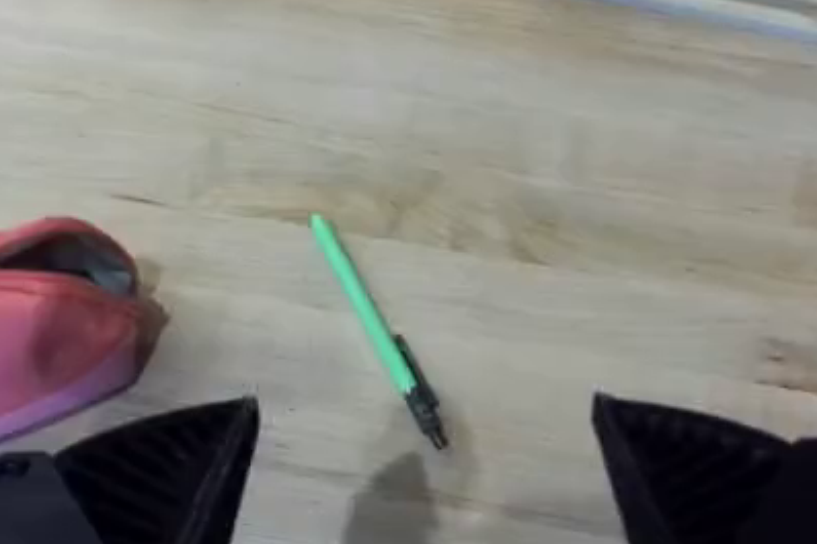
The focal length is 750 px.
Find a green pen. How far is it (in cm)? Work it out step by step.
Location: (391, 345)
Edge pixels: (316, 214), (446, 445)
Size in pixels = sqrt((446 - 316)**2 + (445 - 214)**2) = 265 px
Physical size ~ 14.5 cm
Depth = focal length * physical size / size in pixels = 750 * 14.5 / 265 = 41.0 cm
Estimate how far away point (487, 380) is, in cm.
39.5
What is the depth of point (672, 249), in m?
0.41
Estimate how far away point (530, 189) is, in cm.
41.9
